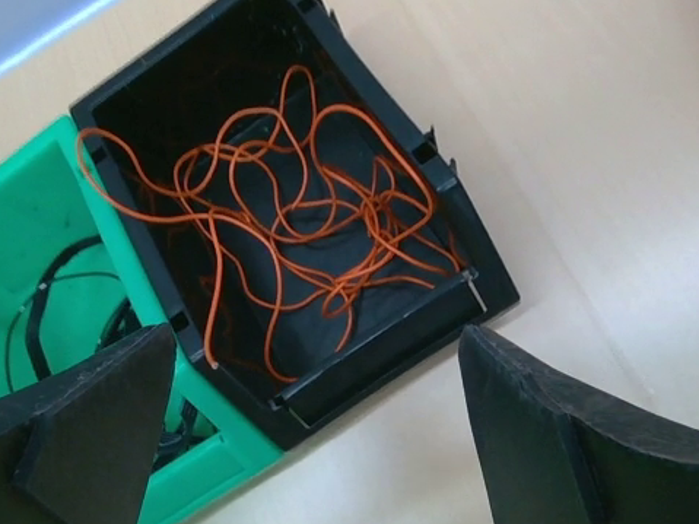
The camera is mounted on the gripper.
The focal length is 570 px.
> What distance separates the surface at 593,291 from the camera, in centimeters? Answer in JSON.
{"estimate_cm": 25.6}
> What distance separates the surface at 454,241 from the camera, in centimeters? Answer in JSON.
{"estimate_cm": 23.9}
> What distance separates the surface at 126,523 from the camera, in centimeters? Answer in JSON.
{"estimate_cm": 11.3}
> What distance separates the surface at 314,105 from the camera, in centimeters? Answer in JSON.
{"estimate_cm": 30.7}
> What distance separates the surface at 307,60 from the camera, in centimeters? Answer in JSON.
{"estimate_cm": 29.6}
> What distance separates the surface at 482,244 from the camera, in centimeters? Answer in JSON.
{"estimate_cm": 21.7}
